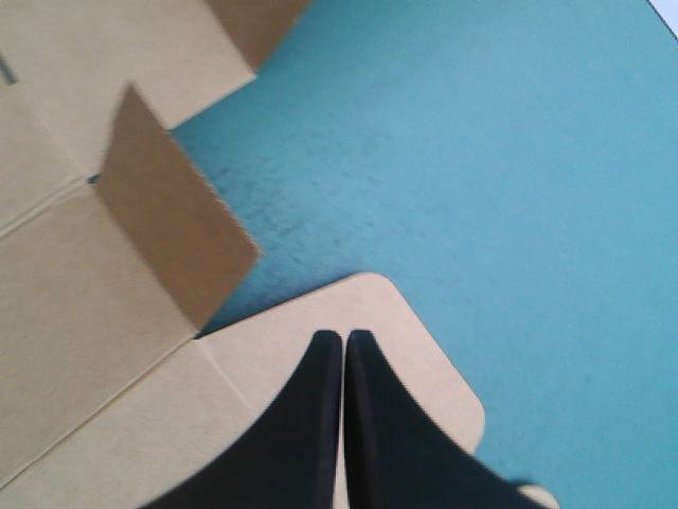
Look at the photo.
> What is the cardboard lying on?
The cardboard is lying on a blue surface.
> From the camera's viewpoint, is the lid panel @ <413, 362> closer in than the surface at <29, 191>? Write 1 for yes and 0 for no.
0
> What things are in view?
An unfolded brown cardboard box, a blue surface, dark gripper fingers and a small pale rounded object at the bottom edge.
> What distance separates the surface at <585, 192> from the camera?
33.4 cm
> How far away does the surface at <309, 119> sit from the point where this was shot?
29.5 cm
> distance the lid panel @ <413, 362> and the surface at <46, 198>
21.3 cm
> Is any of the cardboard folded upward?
Yes, some flaps stand up.
